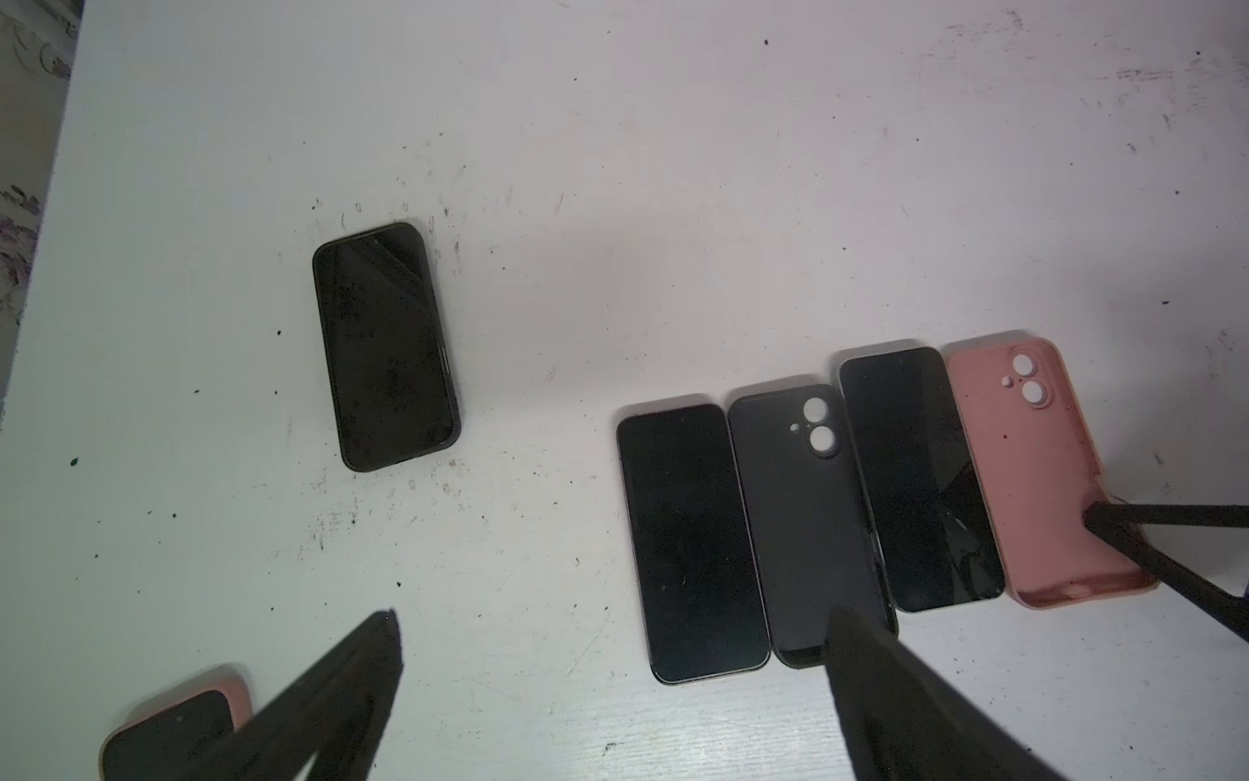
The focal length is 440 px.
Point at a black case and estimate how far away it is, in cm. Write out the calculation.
Pixel: (386, 345)
Edges: (363, 232), (405, 460)
Apparent size = sqrt((405 - 363)^2 + (460 - 232)^2) = 232 px
Physical size ≈ 15.1 cm
Distance = focal length * physical size / apparent size = 440 * 15.1 / 232 = 28.6 cm
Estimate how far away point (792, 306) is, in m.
0.304
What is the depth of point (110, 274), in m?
0.307
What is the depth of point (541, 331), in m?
0.300
